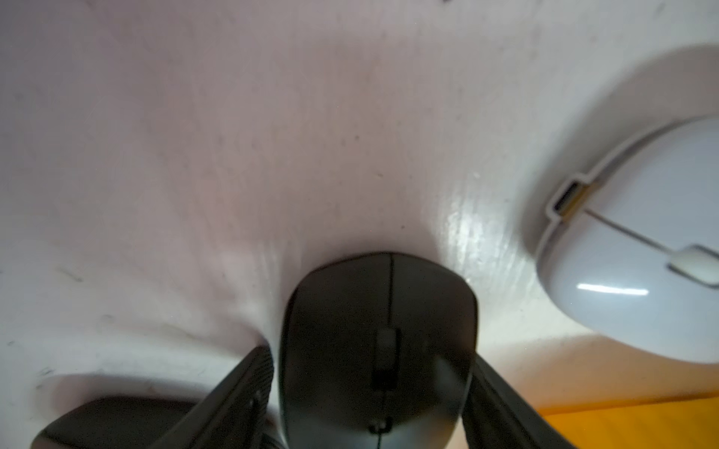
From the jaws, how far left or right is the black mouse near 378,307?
Right by 0.2 inches
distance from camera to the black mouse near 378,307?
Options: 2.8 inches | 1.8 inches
2.8 inches
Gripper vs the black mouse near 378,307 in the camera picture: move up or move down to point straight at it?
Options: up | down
up
